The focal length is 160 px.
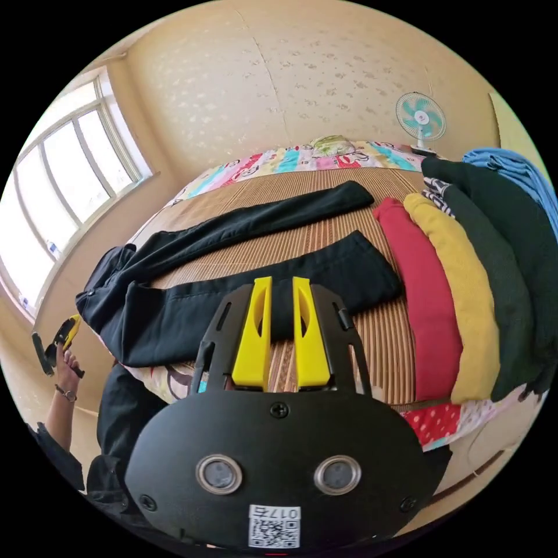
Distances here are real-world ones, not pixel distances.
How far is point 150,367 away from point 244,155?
173.0 centimetres

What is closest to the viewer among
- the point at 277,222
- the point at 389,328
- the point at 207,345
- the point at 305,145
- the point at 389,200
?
the point at 207,345

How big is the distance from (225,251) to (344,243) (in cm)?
28.1

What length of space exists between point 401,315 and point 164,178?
7.253 ft

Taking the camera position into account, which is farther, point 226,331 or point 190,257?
point 190,257

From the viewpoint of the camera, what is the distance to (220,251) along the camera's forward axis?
1.313 ft

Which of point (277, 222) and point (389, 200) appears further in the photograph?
point (277, 222)

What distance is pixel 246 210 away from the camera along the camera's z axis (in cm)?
46.6

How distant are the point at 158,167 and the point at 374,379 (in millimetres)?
2270

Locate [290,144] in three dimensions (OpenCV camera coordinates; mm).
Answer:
(95, -1222, 1108)

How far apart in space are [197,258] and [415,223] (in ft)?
1.63

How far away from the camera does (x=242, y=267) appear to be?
1.138ft

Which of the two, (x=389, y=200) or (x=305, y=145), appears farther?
(x=305, y=145)

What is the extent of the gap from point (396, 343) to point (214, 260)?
0.41 m

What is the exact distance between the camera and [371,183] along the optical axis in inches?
18.51

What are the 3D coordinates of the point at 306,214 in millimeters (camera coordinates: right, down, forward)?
(67, -183, 398)

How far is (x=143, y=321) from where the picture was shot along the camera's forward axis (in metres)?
0.28

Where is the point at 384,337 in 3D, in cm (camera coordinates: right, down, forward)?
(14.5, 7.3, 19.3)

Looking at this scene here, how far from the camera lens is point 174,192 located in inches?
57.26

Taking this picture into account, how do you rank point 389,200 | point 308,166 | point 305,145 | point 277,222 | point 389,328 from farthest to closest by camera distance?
point 305,145
point 308,166
point 277,222
point 389,200
point 389,328

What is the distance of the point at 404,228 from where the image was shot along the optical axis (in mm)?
216

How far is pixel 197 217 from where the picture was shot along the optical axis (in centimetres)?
61.4

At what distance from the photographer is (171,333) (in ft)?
0.85
